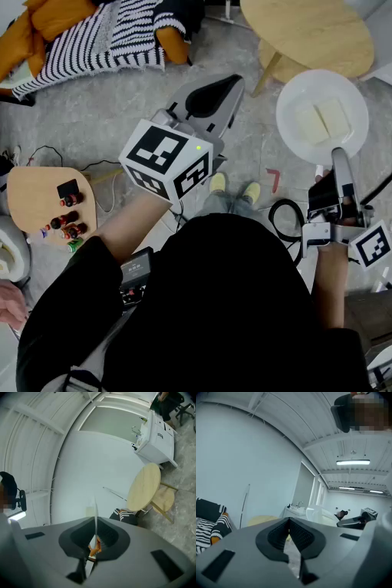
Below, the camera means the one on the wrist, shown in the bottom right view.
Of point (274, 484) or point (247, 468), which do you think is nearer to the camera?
point (247, 468)

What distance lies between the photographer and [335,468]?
2.264 metres

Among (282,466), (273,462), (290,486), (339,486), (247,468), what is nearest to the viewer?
(247,468)

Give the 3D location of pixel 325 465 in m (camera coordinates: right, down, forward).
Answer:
(1.404, -1.084, 2.305)

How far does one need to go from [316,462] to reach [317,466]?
186 millimetres

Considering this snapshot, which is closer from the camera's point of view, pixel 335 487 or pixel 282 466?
pixel 282 466

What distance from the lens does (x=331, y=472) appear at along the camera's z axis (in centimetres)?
251.0

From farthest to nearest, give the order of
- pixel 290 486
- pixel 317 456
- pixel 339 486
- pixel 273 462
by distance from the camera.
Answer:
pixel 339 486 > pixel 317 456 > pixel 290 486 > pixel 273 462

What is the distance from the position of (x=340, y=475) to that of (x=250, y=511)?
13.135 ft

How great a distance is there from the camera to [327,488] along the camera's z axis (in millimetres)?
4272

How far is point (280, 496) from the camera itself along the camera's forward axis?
1319mm

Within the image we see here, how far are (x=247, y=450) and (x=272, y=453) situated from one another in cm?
51.4

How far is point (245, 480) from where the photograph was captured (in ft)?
2.566

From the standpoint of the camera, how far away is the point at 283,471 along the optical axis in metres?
1.323

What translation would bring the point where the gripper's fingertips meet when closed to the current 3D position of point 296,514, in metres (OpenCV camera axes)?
(0.059, 0.474, 1.073)

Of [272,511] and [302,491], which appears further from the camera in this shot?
[302,491]

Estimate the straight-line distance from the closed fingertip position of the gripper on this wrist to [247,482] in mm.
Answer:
1066

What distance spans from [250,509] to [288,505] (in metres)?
0.922

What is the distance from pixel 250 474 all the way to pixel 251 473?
31 mm

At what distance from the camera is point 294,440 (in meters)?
1.267

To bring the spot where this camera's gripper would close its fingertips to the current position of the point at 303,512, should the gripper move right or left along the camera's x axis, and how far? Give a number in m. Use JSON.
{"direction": "right", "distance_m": 0.220}

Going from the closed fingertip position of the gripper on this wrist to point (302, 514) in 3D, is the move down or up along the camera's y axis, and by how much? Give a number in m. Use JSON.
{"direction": "down", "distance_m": 0.487}

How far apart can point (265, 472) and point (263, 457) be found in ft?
1.024

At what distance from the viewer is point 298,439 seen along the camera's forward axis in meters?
1.364

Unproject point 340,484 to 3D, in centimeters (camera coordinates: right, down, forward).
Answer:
(315.0, -40.4, 342.1)

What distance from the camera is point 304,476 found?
2.197 m

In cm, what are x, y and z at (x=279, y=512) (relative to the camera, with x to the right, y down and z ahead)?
(-34.7, 56.2, 133.5)
